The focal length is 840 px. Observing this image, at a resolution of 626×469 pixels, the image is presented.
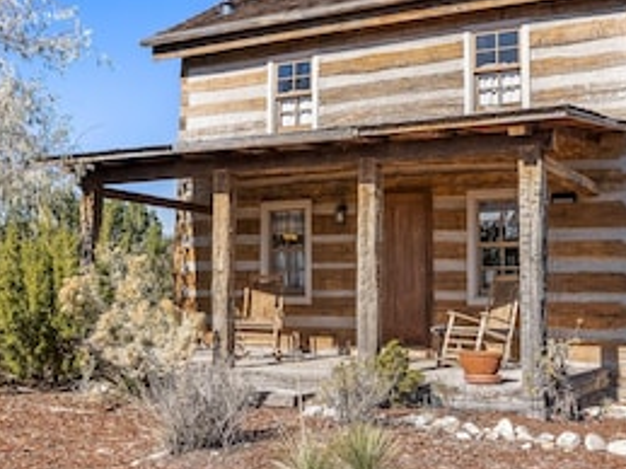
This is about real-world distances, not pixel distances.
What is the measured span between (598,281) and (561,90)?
2858 millimetres

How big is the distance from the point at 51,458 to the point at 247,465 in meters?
1.91

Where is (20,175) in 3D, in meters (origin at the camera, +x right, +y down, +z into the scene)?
(-5.01, -1.03, 15.16)

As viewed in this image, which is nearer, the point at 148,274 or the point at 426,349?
the point at 148,274

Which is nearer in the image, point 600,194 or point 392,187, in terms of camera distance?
point 600,194

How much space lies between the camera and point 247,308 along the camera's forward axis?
13968 millimetres

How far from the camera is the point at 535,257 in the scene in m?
9.54

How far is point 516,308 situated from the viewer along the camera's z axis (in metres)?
11.3

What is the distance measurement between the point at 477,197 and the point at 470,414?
454cm

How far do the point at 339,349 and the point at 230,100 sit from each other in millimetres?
4993

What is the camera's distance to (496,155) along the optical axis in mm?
10944

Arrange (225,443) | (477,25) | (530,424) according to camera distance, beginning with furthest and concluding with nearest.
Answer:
(477,25), (530,424), (225,443)

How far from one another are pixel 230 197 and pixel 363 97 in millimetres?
3404

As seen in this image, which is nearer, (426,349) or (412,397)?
(412,397)

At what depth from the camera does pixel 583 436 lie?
849 cm

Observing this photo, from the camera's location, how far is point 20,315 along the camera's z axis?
440 inches

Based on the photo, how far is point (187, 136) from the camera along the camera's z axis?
16.2 meters

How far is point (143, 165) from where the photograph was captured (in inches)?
496

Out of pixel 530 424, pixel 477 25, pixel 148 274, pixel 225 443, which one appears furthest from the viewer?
pixel 477 25

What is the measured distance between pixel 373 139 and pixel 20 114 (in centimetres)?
790

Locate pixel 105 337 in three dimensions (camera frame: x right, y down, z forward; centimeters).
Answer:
(-244, 122, 1036)

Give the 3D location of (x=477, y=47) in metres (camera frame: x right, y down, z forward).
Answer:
(2.59, -2.94, 12.95)

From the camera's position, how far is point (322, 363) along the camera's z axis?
39.7 feet
